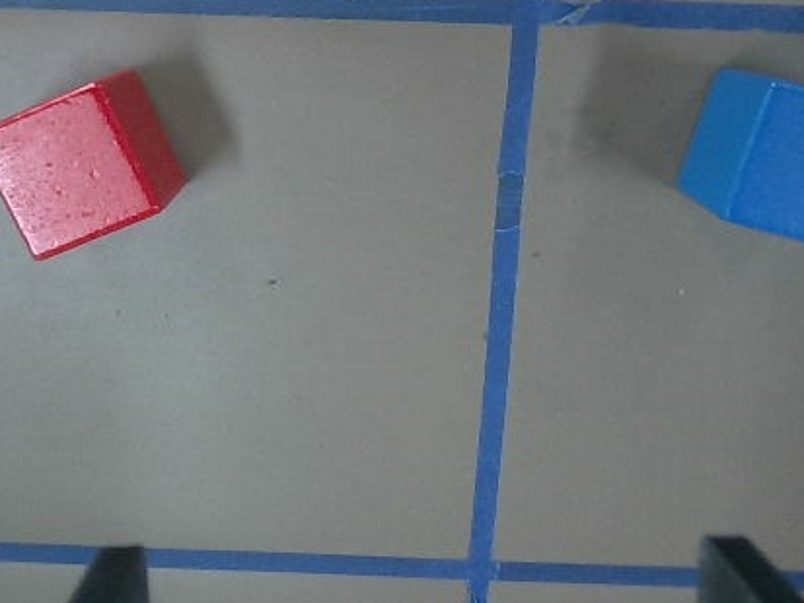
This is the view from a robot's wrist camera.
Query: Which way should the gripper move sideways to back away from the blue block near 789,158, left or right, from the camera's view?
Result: left
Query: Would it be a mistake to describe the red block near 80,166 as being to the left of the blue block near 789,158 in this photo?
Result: no
